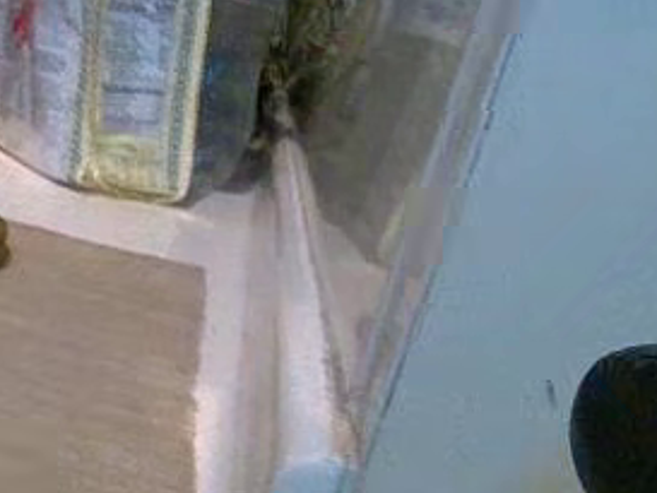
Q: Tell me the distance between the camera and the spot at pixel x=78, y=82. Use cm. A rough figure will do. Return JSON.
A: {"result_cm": 46}
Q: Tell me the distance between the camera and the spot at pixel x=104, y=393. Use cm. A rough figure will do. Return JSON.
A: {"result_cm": 23}
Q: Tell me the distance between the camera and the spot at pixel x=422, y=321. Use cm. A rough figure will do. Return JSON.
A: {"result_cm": 15}
